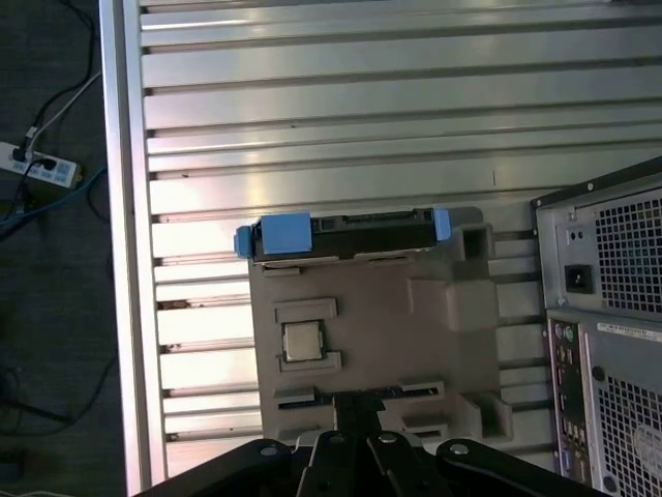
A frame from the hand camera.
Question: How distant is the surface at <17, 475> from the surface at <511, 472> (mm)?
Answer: 1508 millimetres

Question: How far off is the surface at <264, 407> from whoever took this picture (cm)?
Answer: 36.4 centimetres

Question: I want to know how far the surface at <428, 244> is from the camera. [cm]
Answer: 22.4 centimetres

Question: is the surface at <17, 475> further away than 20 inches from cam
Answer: yep

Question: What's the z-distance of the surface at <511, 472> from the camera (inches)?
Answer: 3.9 inches

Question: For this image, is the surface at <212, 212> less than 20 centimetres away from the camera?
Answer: nope

